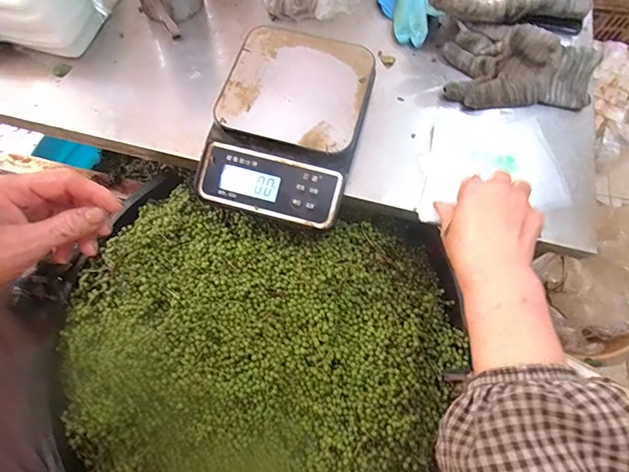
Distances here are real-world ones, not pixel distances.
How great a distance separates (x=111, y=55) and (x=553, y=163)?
55.6 centimetres

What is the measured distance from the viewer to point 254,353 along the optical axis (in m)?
0.368

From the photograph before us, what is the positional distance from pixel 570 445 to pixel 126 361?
0.361 m

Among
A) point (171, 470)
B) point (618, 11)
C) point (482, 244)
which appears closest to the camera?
point (482, 244)

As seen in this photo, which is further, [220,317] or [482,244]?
[220,317]

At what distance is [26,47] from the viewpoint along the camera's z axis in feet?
1.437

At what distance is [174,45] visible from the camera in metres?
0.498

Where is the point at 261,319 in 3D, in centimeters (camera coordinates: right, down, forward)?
(-5.3, 8.3, 37.6)

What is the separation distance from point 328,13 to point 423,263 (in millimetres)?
346

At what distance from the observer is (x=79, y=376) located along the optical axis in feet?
1.253

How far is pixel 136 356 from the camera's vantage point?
1.200 ft

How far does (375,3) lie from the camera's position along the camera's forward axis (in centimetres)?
51.9

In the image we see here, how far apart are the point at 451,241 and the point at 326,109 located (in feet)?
0.600

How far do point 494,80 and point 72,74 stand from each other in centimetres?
50.9

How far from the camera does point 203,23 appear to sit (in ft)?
1.707

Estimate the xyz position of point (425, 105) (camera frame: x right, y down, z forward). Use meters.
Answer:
(0.135, -0.159, 0.460)

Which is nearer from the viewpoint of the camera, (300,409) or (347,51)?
(300,409)

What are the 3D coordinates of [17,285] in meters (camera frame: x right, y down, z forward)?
(-0.294, 0.048, 0.373)

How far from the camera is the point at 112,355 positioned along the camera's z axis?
14.73 inches

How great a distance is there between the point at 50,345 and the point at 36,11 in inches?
14.26

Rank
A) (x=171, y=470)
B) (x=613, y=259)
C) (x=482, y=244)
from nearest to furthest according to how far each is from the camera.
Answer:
(x=482, y=244), (x=171, y=470), (x=613, y=259)

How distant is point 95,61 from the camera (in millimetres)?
475
